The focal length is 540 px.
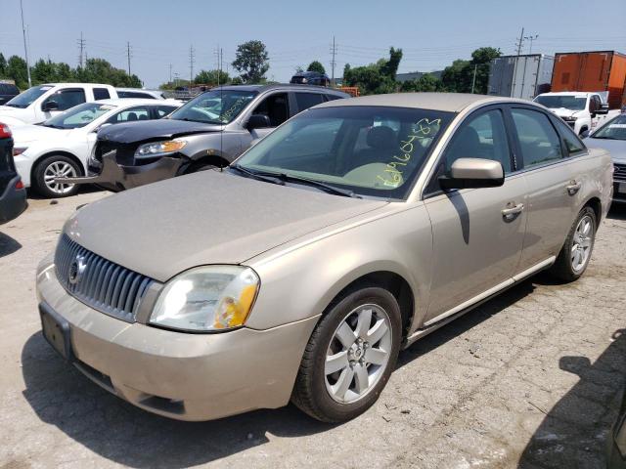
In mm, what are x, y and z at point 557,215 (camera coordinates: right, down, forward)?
(1913, -150, 4230)

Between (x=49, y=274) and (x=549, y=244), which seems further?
(x=549, y=244)

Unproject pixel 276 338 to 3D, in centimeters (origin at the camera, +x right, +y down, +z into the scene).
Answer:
(-16, 46, 236)

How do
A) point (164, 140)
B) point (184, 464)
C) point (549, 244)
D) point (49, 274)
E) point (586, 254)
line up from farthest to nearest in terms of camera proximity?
1. point (164, 140)
2. point (586, 254)
3. point (549, 244)
4. point (49, 274)
5. point (184, 464)

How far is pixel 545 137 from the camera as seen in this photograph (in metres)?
4.39

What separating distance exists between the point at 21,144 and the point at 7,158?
3.24 m

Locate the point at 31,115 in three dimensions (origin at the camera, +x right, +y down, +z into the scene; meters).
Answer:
(-6.22, -2.63, 11.94)

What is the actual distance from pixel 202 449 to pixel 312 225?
3.98 ft

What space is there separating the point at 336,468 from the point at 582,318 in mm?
2728

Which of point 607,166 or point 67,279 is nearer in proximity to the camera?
point 67,279

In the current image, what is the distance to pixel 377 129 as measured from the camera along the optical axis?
3602mm

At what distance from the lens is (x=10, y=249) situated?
565 cm

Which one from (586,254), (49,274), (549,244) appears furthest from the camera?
(586,254)

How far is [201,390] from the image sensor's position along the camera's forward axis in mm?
2250

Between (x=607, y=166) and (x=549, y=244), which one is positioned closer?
(x=549, y=244)

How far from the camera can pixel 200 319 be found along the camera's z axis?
2279mm

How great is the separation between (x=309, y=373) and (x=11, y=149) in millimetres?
4191

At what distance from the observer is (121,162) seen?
651 cm

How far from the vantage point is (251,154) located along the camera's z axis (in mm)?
4047

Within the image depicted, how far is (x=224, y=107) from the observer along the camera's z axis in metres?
7.27

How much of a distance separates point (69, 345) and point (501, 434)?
2.20 meters

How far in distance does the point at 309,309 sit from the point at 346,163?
1350mm

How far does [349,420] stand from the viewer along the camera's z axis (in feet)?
9.36
